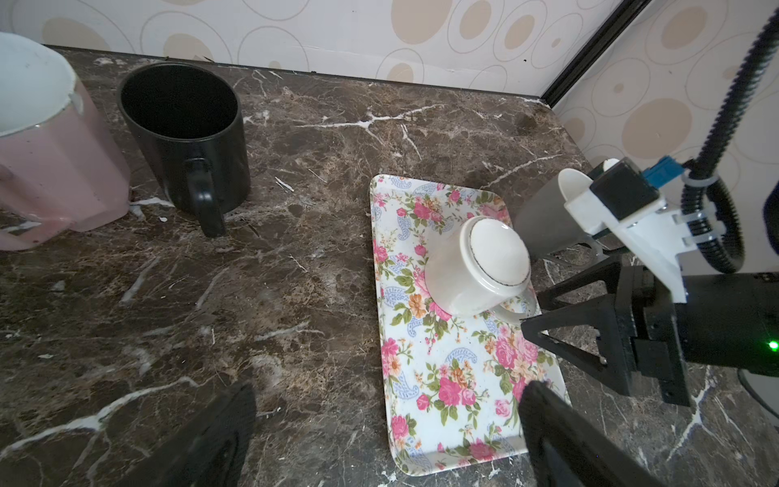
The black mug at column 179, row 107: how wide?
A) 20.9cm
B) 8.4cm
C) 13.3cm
B
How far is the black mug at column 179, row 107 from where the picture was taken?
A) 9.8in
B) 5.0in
A
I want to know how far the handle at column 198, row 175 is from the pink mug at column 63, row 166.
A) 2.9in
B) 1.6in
A
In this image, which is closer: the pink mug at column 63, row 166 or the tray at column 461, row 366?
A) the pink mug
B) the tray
A
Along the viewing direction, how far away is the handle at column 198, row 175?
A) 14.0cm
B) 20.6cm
B
